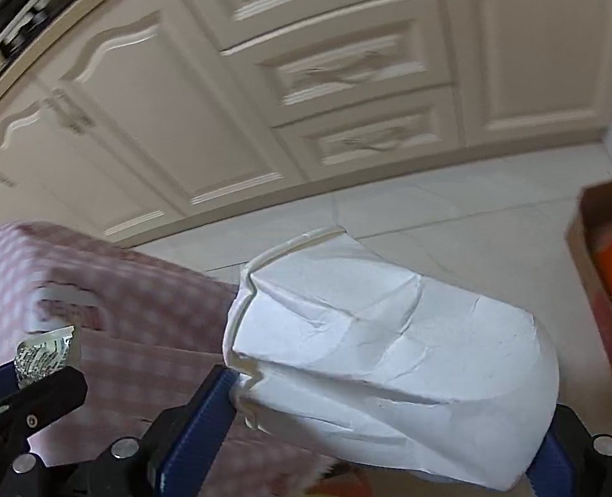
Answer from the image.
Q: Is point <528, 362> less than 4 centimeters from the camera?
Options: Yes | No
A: No
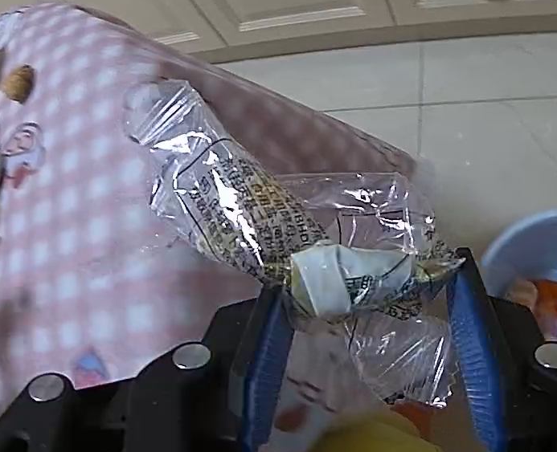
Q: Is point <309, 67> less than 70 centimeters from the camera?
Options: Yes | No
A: No
